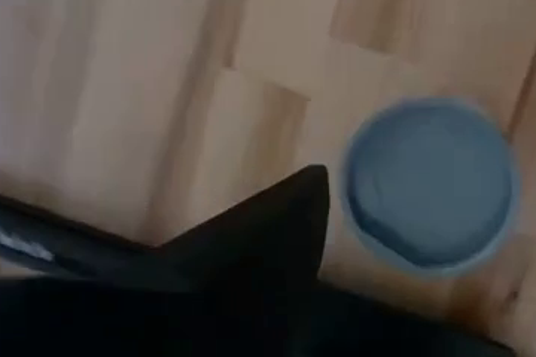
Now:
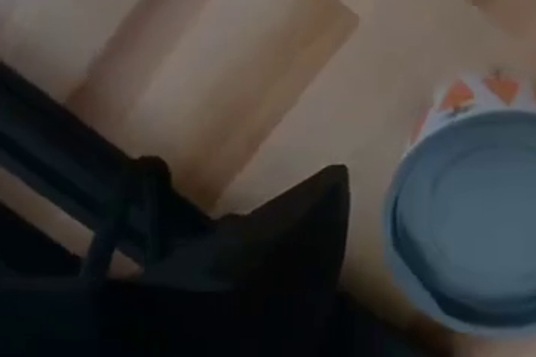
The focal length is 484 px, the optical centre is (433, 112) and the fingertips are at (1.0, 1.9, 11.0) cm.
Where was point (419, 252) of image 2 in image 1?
[381, 226]
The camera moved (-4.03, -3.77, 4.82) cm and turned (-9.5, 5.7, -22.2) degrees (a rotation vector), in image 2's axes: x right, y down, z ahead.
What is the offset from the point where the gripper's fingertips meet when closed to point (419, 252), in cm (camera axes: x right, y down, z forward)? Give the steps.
Same point in image 1: (381, 226)
Lens distortion: small
Without the rotation = (381, 226) rotated by (9.5, -5.7, 22.2) degrees = (310, 110)
Shift in y = 110 - 252 = -142 px
Pixels from centre = 110 - 112 = -2 px
Depth = (focal length * move down - pixels from centre * move ahead) / shift = (484 * (-3.77) - (-2) * 4.82) / (-142) = (-1824.68 - (-9.64)) / (-142) = -1815.04 / (-142) = 12.8 cm
Right of the camera = (x - centre x) * depth / focal length = (419 - 433) * 12.8 / 484 = -0.4 cm
Down from the camera = (y - centre y) * depth / focal length = (252 - 112) * 12.8 / 484 = 3.7 cm
Offset = (right, down, depth) - fingertips = (-0.4, 3.7, 12.8) - (1.0, 1.9, 11.0) = (-1.4, 1.8, 1.8) cm
Between the fingers? no
